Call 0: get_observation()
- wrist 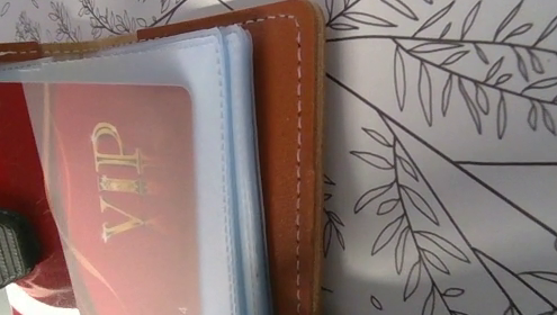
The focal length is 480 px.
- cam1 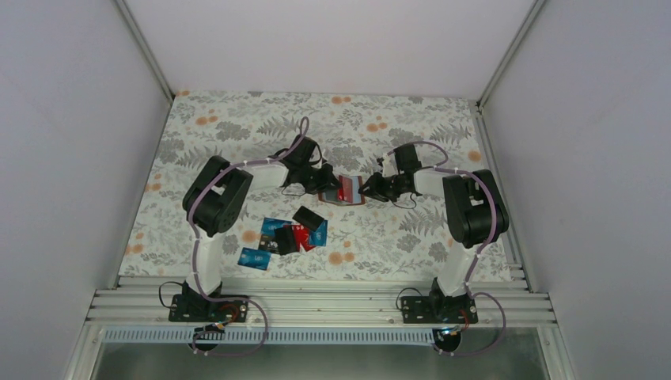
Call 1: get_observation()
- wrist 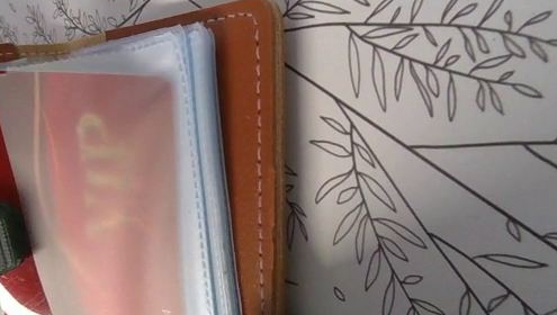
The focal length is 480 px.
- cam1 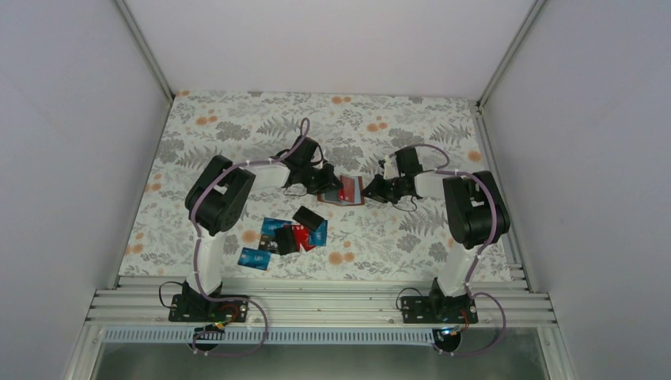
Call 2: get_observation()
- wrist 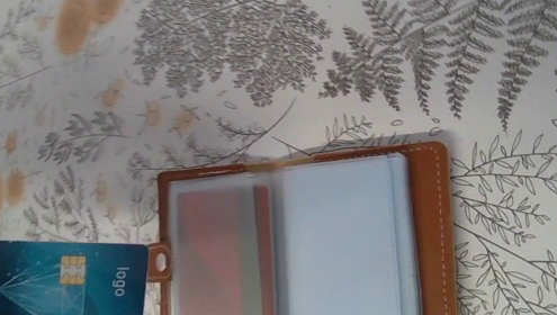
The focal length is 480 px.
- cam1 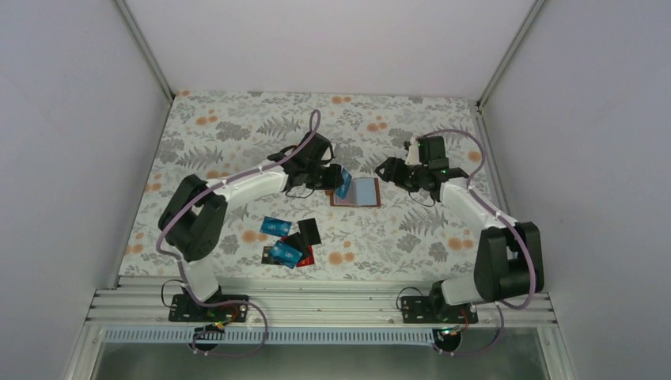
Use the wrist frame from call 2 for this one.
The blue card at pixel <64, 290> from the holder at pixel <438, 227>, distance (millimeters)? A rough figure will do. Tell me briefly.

Straight line: 140 mm.

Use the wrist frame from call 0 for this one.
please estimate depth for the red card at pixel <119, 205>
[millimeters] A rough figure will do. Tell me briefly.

109 mm or so.

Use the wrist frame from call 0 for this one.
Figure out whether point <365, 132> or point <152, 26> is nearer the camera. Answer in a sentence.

Pretty sure it's point <365, 132>.

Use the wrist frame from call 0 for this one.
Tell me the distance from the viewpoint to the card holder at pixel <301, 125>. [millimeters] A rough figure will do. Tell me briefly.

89 mm, roughly.

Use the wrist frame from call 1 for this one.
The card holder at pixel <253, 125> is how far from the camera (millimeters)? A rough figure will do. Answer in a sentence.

That's 90 mm.

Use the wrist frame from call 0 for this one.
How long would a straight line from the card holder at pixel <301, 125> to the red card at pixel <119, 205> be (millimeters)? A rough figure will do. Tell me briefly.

Best guess: 48 mm.

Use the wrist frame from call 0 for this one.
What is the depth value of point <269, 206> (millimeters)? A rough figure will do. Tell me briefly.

95 mm, roughly.

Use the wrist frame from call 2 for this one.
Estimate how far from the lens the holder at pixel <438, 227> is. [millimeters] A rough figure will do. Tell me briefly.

Looks like 184 mm.

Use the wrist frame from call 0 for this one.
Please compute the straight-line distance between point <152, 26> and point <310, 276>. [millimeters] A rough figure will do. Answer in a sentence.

I'd say 75 mm.

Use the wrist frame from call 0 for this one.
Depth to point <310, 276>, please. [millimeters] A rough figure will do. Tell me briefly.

93 mm or so.

